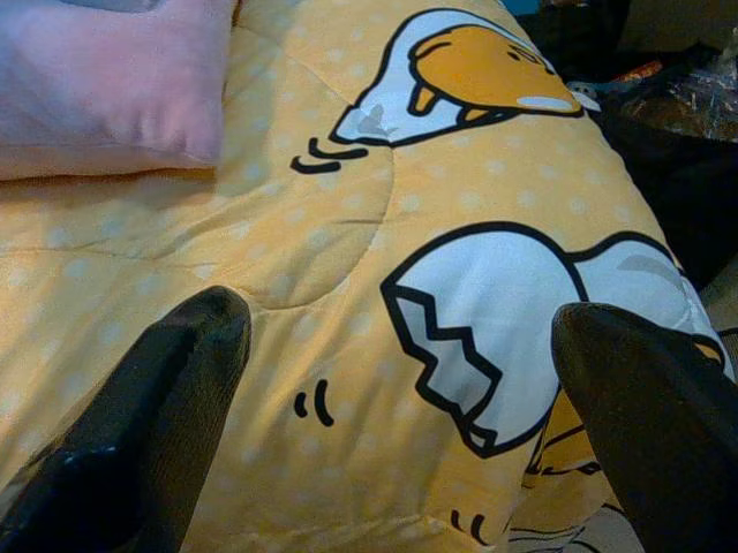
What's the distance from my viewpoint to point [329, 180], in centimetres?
25.5 cm

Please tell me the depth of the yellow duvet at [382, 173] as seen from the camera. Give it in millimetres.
256 mm

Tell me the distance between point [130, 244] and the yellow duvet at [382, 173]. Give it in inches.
5.4 in

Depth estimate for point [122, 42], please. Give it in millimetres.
216 mm

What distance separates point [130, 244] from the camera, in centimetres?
24.1 cm

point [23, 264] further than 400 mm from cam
nope

